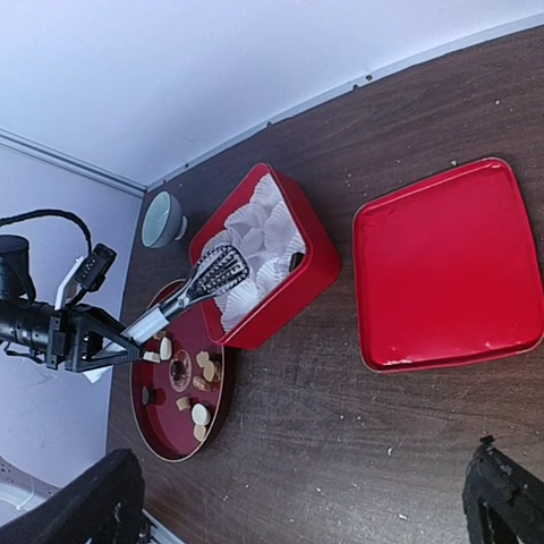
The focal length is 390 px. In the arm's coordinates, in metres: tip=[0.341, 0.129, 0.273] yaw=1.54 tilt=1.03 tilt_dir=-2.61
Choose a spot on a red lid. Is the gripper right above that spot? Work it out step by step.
Red lid: at (451, 288)
Where the gripper would land: (507, 422)
Error right in the picture ≈ -0.037 m
Error up in the picture ≈ 0.129 m
Picture right, in the arm's axes = (cos(yaw), sin(yaw)) = (cos(1.54), sin(1.54)) = (0.031, 1.000)
Picture up, in the arm's axes = (-sin(yaw), cos(yaw)) = (-1.000, 0.031)
Move = error right × picture right + error up × picture up = -0.037 × (0.031, 1.000) + 0.129 × (-1.000, 0.031) = (-0.130, -0.033) m
Goal = tip + move = (0.341, 0.129) + (-0.130, -0.033) = (0.211, 0.096) m
Distance to move = √((-0.130)² + (-0.033)²) = 0.134 m
Lined up (within 0.02 m)? 0.134 ≥ 0.02, so no
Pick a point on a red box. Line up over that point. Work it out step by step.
Red box: at (320, 269)
Where the gripper would land: (507, 422)
Error right in the picture ≈ -0.166 m
Error up in the picture ≈ 0.176 m
Picture right, in the arm's axes = (cos(yaw), sin(yaw)) = (cos(1.54), sin(1.54)) = (0.031, 1.000)
Picture up, in the arm's axes = (-sin(yaw), cos(yaw)) = (-1.000, 0.031)
Move = error right × picture right + error up × picture up = -0.166 × (0.031, 1.000) + 0.176 × (-1.000, 0.031) = (-0.181, -0.161) m
Goal = tip + move = (0.341, 0.129) + (-0.181, -0.161) = (0.160, -0.032) m
Distance to move = √((-0.181)² + (-0.161)²) = 0.242 m
Lined up before the move (within 0.02 m)? 0.242 ≥ 0.02, so no
